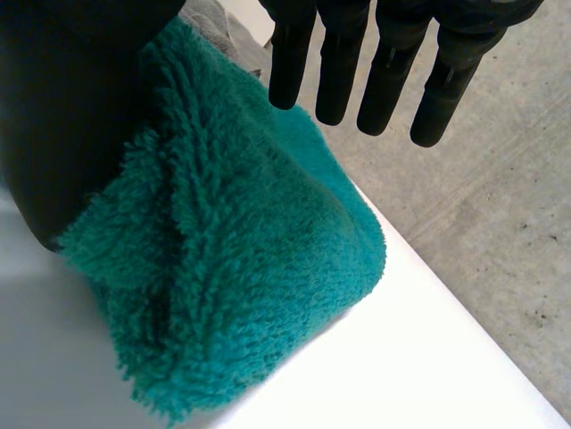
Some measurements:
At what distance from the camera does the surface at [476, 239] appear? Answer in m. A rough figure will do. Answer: 0.57 m
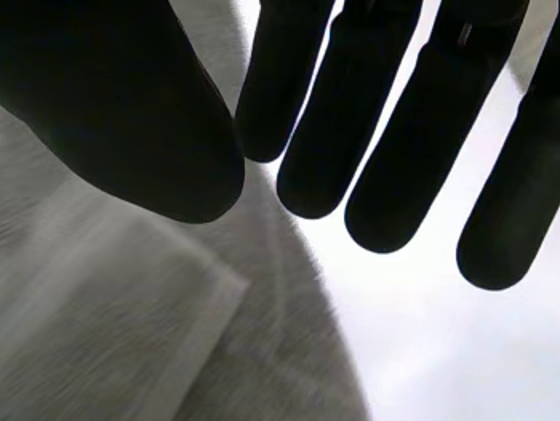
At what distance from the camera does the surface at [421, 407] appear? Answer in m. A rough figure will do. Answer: 0.38 m
